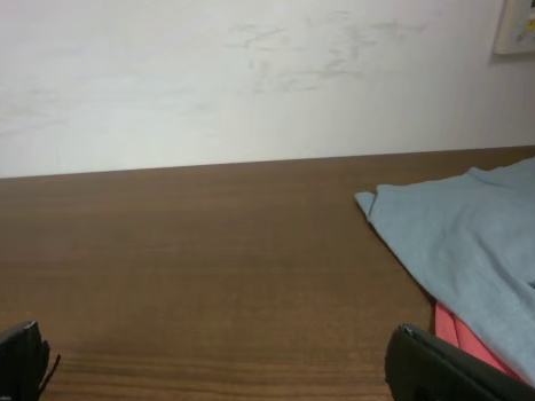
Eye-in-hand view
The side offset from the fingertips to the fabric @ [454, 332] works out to 17.9 centimetres to the right.
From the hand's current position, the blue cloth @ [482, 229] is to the right.
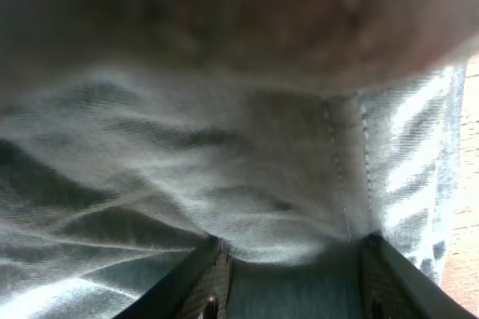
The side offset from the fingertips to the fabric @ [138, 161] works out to 3.0 centimetres to the left.
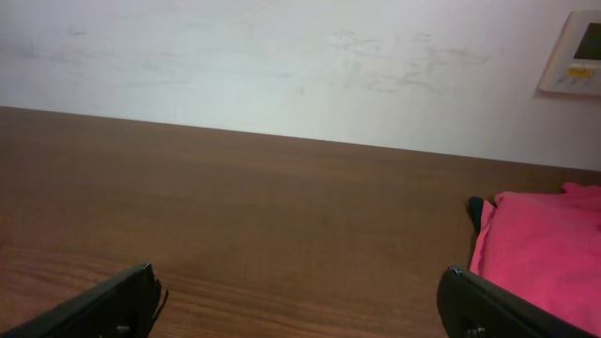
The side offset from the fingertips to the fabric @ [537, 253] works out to 27.2 centimetres to the right.
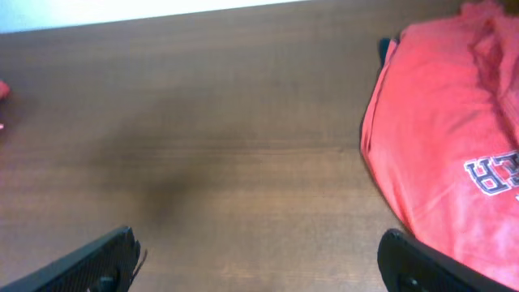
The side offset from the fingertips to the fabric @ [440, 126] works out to 27.6 centimetres to the right.
